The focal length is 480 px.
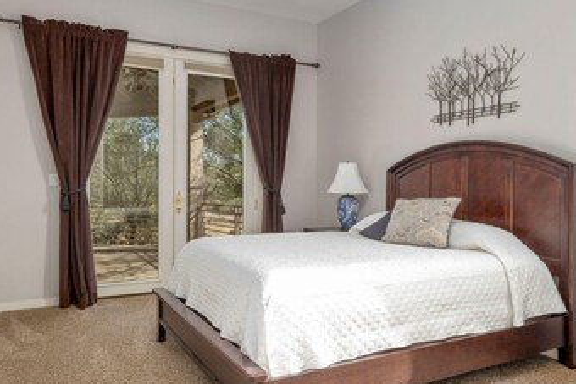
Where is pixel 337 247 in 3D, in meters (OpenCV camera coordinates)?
(0.31, 0.36, 3.13)

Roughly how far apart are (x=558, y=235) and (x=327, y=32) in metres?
3.36

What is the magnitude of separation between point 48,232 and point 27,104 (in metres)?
1.15

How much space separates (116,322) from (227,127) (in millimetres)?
2329

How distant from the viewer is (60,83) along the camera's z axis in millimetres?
4032

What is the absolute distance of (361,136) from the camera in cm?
489

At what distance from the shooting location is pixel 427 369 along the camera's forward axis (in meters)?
2.48

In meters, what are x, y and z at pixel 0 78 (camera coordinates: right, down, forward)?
(-2.46, -0.97, 3.97)

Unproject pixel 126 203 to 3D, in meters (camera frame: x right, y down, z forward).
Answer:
(-1.58, 0.11, 4.59)

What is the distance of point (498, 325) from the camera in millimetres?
2731

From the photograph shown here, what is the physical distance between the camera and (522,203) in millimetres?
3277

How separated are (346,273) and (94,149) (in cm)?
284

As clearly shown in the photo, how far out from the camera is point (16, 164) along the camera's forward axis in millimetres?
4048

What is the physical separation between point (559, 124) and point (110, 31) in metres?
3.66

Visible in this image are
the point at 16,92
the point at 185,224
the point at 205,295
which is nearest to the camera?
the point at 205,295

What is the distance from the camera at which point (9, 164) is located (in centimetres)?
402

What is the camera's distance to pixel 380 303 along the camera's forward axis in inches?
92.8

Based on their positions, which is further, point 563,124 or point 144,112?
point 144,112

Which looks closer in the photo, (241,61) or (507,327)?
(507,327)

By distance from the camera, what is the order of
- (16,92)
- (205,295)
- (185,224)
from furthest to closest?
1. (185,224)
2. (16,92)
3. (205,295)

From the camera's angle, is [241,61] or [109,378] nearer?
[109,378]

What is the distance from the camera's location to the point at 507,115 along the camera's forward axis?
3465mm

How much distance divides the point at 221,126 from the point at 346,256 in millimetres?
2768
